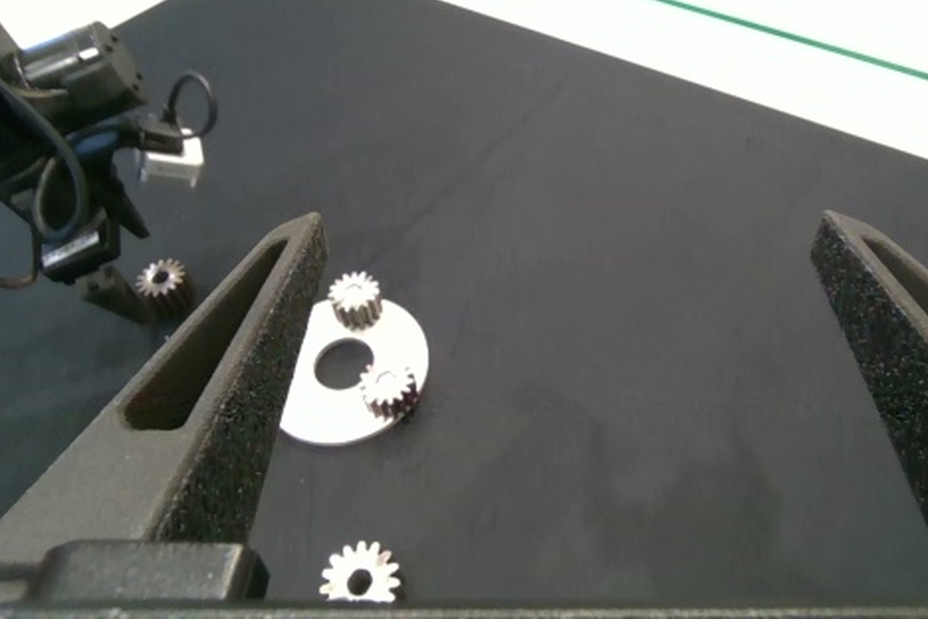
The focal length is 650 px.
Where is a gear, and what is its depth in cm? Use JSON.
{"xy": [363, 580], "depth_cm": 42.0}
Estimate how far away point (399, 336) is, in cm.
54.7
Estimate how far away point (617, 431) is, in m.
0.492
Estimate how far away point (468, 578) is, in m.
0.428
